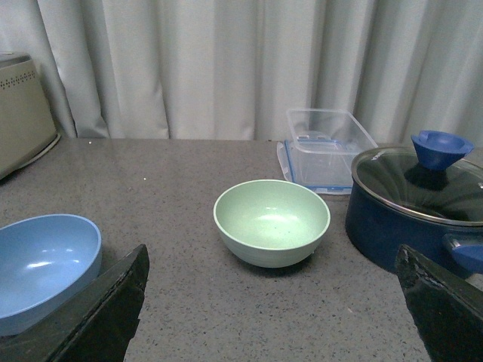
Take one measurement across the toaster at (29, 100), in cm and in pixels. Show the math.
Physical size ≈ 20.5 cm
Opposite edges: (29, 56), (29, 162)
Size in pixels = 162 - 56 = 106 px
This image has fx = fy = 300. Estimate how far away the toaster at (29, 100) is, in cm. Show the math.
Distance from the camera = focal length × physical size / size in pixels = 300 × 20.5 / 106 = 58.0 cm
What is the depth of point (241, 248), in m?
0.32
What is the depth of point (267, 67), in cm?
63.0
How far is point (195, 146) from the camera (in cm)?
66.8
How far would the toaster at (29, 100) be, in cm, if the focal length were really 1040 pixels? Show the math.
Distance from the camera = focal length × physical size / size in pixels = 1040 × 20.5 / 106 = 201.1 cm
